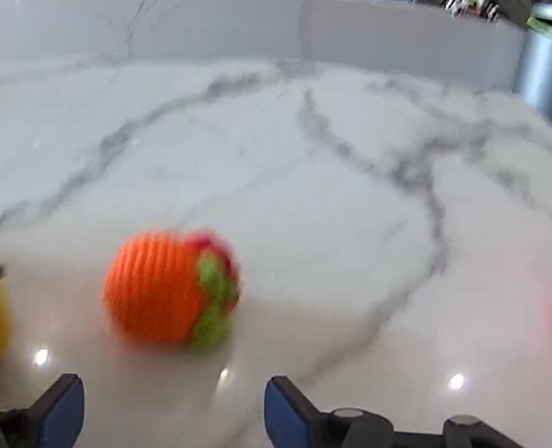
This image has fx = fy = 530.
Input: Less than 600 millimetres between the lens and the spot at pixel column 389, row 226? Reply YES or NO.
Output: YES.
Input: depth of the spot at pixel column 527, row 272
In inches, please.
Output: 10.7
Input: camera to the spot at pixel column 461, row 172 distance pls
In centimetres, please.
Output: 36.2
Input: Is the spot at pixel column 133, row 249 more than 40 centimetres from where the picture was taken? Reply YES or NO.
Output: NO.
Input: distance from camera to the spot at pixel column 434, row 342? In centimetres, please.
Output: 22.1
